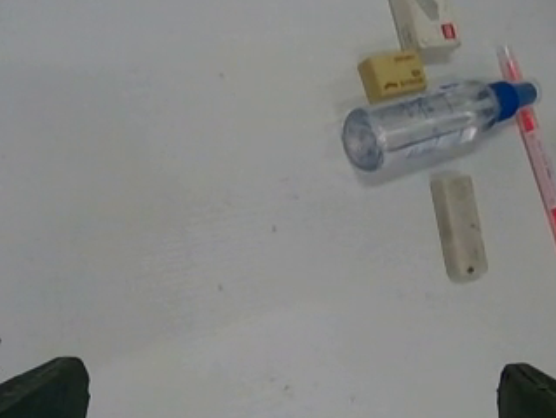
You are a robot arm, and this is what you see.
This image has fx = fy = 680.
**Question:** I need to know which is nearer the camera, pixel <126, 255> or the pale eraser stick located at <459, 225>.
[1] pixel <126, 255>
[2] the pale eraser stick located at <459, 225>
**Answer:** 1

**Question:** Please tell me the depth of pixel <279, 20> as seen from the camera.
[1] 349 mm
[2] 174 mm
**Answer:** 1

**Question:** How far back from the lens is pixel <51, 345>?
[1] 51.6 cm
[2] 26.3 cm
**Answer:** 2

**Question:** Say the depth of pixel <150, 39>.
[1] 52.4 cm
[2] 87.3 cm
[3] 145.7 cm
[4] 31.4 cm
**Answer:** 4

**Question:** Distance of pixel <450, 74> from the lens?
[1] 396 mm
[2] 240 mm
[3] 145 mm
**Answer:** 1

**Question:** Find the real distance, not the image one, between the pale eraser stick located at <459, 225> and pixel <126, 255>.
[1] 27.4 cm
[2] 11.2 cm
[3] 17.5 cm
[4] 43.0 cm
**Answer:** 3

